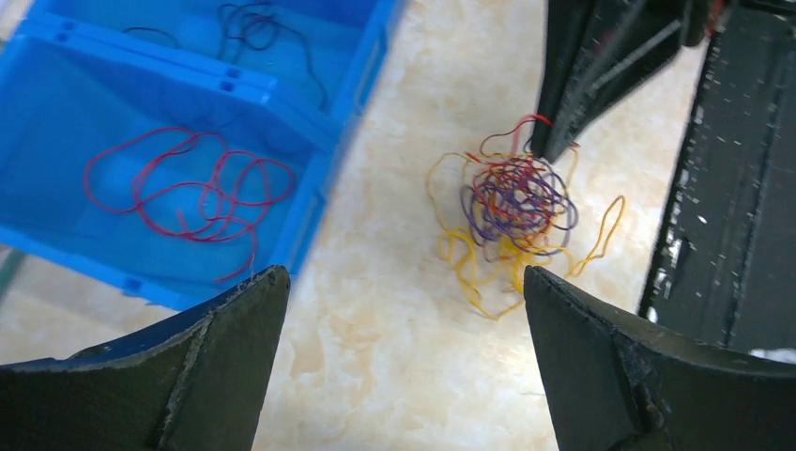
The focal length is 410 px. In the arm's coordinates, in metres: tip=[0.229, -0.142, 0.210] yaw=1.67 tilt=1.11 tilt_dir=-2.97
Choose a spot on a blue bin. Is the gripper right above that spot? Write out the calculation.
Blue bin: pixel (89, 93)
Going straight down, the gripper lands at: (436, 304)
Offset right in the image ~ -0.294 m
Offset up in the image ~ 0.176 m
Image right, in the arm's axes = (cos(yaw), sin(yaw)) = (cos(1.67), sin(1.67)) = (-0.099, 0.995)
Image up, in the arm's axes = (-sin(yaw), cos(yaw)) = (-0.995, -0.099)
Move = offset right * image right + offset up * image up = -0.294 * (-0.099, 0.995) + 0.176 * (-0.995, -0.099) = (-0.146, -0.310) m
Target = tip + move = (0.229, -0.142) + (-0.146, -0.310) = (0.083, -0.452) m
Distance to move = sqrt((-0.146)**2 + (-0.310)**2) = 0.343 m
Lined up (within 0.02 m)? 0.343 >= 0.02, so no
